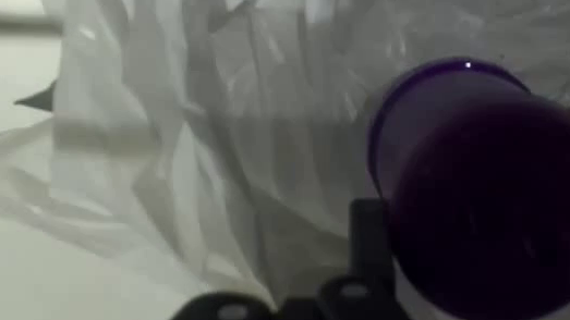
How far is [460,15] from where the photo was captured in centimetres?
19.2

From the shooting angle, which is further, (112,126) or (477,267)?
(112,126)

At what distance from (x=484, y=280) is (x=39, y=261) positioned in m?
0.137

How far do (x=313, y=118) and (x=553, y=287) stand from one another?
0.247 feet

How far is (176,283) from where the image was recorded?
218mm

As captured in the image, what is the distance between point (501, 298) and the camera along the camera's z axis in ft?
0.486

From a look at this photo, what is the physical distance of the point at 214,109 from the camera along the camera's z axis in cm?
19.7

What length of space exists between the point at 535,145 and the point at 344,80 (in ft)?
0.213

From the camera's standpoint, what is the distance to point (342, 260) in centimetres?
20.9

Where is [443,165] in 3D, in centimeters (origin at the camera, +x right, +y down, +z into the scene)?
(2.9, 0.1, 14.3)

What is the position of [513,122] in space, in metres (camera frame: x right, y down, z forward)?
(0.041, -0.007, 0.140)

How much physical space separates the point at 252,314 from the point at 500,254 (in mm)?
53

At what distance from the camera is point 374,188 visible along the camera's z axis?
0.670 ft

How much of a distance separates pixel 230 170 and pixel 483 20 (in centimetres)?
7.3

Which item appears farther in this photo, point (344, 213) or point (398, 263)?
point (344, 213)

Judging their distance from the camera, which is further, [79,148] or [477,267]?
[79,148]

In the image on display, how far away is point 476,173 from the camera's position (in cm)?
14.3

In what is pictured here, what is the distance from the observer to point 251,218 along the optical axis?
0.205m

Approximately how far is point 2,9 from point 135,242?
67mm

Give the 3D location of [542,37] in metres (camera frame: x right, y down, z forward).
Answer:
(0.065, -0.031, 0.196)

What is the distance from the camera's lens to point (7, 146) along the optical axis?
216 millimetres
